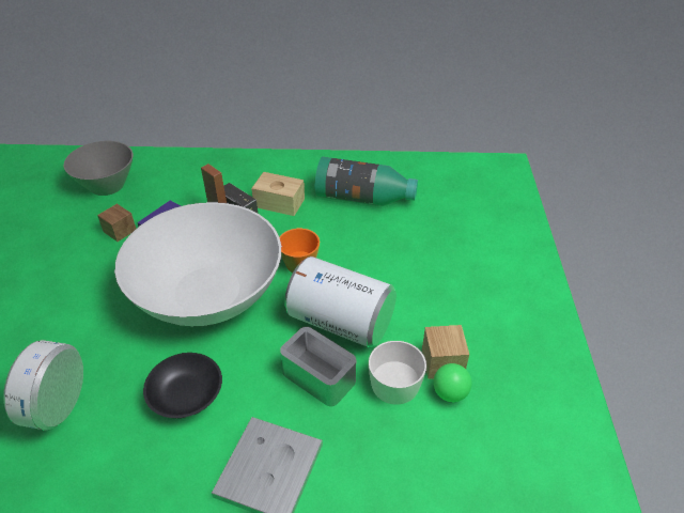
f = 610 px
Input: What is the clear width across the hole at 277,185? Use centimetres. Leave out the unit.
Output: 2.1
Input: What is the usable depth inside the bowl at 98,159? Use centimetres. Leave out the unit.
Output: 4.5
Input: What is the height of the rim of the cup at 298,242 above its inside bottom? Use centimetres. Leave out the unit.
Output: 3.3
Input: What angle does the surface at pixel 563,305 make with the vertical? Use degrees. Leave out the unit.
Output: 90
